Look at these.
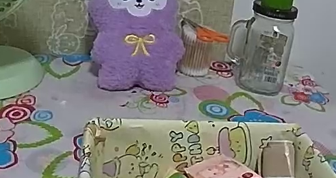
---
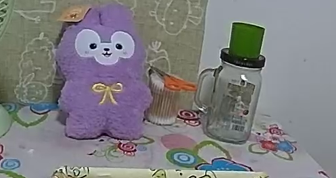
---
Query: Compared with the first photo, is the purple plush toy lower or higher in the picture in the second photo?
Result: Lower.
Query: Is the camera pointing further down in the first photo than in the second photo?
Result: Yes.
